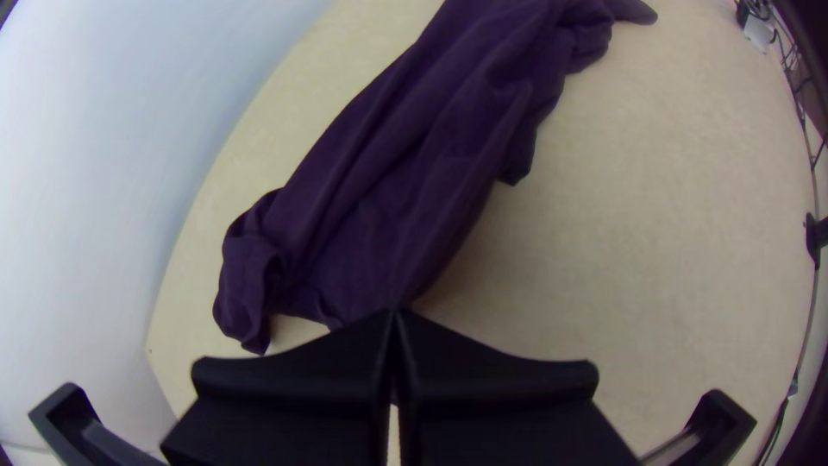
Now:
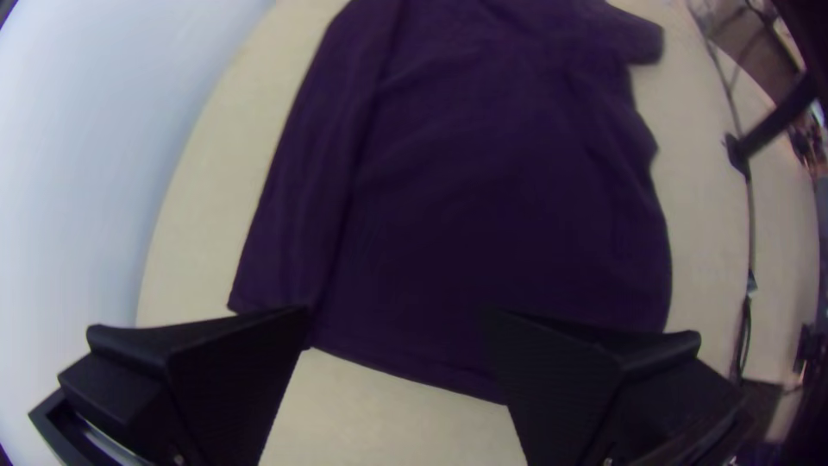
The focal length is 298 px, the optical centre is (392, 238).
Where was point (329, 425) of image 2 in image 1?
hidden
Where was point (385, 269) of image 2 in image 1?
[434, 312]
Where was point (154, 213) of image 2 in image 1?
[196, 186]
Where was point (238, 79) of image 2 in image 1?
[303, 58]
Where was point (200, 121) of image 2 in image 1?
[257, 97]
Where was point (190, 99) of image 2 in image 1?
[249, 72]
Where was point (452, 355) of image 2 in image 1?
hidden
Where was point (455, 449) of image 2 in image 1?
out of view
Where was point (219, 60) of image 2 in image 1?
[286, 36]
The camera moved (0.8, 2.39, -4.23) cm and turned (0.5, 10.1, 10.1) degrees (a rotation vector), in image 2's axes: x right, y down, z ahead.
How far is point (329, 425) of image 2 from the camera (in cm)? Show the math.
Match in image 1: hidden, so can't triangulate
Estimated depth ≈ 22.9 cm
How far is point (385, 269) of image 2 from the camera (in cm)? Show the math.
Match in image 1: (434, 312)
Lens distortion: small
Without the rotation = (434, 312) rotated by (-0.5, -10.1, -10.1) degrees = (394, 310)
Disparity in y = 310 - 269 = 41 px
Pixels from centre = 310 - 238 = 72 px
Depth = (focal length * move down - pixels from centre * move ahead) / disparity = (298 * 2.39 - 72 * (-4.23)) / 41 = (712.22 - (-304.56)) / 41 = 1016.78 / 41 = 24.8 cm
